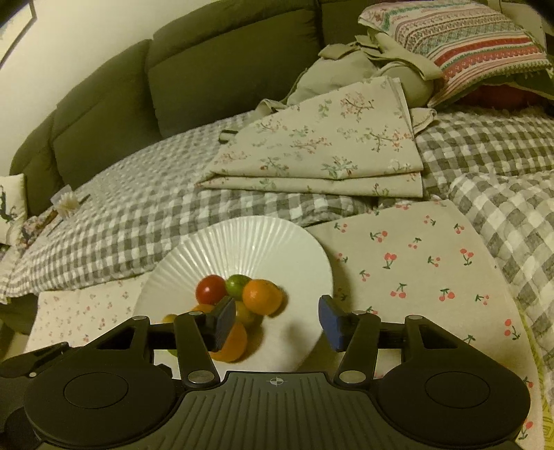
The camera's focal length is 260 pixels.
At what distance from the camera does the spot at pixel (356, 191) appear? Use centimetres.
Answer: The spot at pixel (356, 191) sits about 27.8 cm away.
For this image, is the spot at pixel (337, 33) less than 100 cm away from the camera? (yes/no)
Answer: yes
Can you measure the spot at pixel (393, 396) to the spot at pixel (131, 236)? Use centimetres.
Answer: Best guess: 39.1 cm.
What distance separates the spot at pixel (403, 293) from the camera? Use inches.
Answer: Approximately 7.9 in.
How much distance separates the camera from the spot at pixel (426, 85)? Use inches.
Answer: 11.8 in, roughly.
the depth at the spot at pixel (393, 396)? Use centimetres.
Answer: I'd estimate 4.7 cm.
